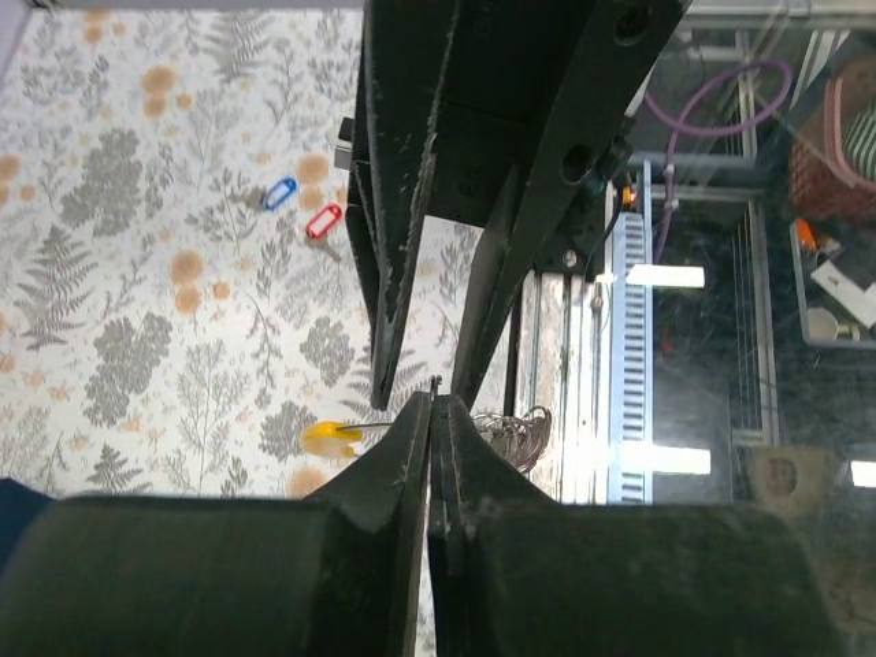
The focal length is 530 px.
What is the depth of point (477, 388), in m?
0.16
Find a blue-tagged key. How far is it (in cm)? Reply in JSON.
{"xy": [278, 195], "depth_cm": 61.3}
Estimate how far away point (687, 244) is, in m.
0.55
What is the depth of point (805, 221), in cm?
54.4
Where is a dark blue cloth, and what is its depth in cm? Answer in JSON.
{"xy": [22, 503], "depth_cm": 50.9}
